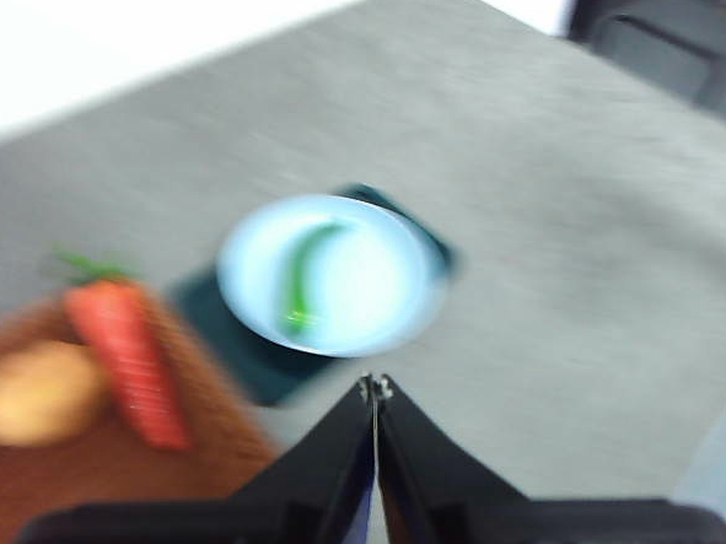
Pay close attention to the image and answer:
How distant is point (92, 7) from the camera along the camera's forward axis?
653mm

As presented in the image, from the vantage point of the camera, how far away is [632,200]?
684 mm

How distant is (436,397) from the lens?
19.50 inches

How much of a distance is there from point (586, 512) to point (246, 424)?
14.57 inches

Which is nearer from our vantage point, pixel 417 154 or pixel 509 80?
pixel 417 154

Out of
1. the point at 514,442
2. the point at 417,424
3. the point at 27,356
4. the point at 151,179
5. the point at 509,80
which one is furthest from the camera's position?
the point at 509,80

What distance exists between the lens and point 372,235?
2.002 feet

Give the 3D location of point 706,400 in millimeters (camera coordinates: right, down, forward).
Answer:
(320, 120, 513)

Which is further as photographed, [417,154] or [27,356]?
[417,154]

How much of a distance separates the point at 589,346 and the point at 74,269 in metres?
0.511

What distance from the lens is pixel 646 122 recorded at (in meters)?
0.794

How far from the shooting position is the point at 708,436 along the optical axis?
48.9 cm

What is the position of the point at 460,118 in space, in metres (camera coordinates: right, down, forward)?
(0.133, -0.211, 0.768)

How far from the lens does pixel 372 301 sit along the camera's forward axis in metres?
0.555

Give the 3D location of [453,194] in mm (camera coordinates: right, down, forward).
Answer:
(110, -93, 670)

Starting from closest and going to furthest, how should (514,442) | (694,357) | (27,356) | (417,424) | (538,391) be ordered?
(417,424)
(27,356)
(514,442)
(538,391)
(694,357)

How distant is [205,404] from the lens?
0.427m

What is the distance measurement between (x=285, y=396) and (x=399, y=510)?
1.324ft

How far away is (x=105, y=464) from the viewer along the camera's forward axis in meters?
0.431

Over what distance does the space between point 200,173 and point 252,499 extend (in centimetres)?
62.7

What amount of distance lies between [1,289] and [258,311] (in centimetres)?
24.3

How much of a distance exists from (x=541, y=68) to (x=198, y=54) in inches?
20.15

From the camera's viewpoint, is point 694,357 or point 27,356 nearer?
point 27,356
